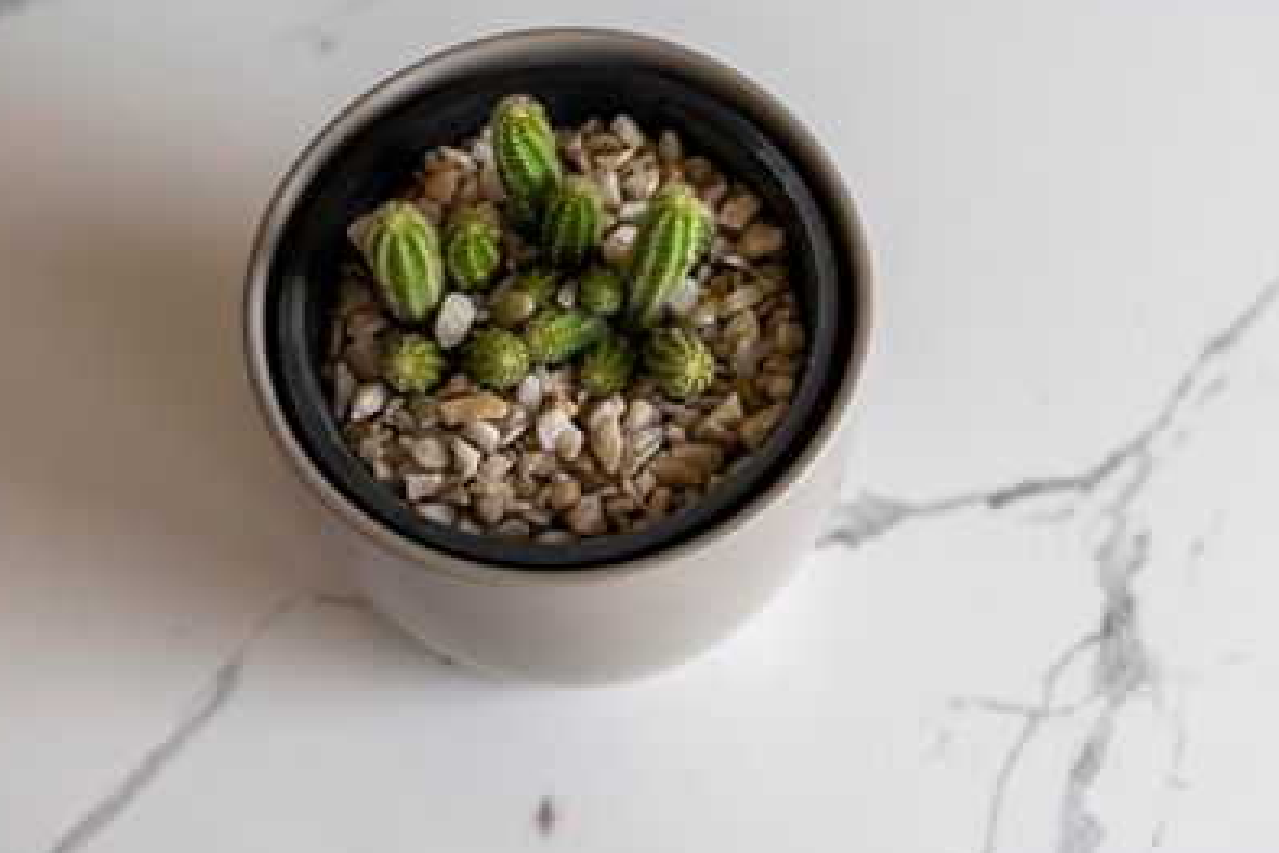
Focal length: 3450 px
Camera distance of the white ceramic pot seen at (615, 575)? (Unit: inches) Around 23.4 in.
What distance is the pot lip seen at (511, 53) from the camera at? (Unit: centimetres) Around 63.5 cm.
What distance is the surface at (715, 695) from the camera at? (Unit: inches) Around 26.3 in.
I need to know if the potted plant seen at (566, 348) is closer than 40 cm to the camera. No.
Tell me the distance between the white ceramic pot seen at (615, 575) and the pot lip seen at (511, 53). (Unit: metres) Around 0.104 m.
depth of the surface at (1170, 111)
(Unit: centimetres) Around 71.2 cm.
